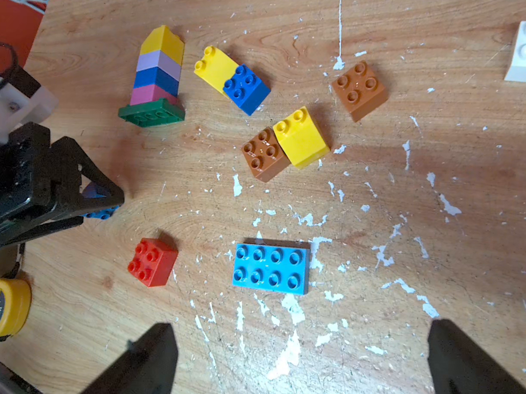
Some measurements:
- If this image were spun half a turn, would the gripper appear left of the yellow tape measure?
= yes
- If the camera image were accidentally flipped horizontally twice, which side of the gripper would the yellow tape measure be on, right or left?
= left
